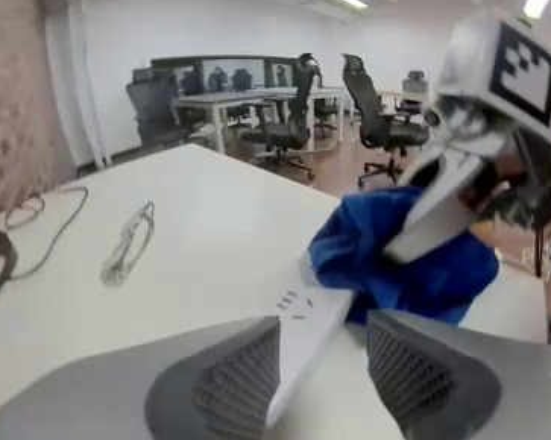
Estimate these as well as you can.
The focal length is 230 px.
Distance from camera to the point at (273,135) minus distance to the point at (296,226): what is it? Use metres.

1.68

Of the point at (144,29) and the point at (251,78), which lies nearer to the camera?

point at (144,29)

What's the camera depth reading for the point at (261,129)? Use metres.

1.90

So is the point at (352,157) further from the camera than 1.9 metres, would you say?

Yep

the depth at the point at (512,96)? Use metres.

0.07

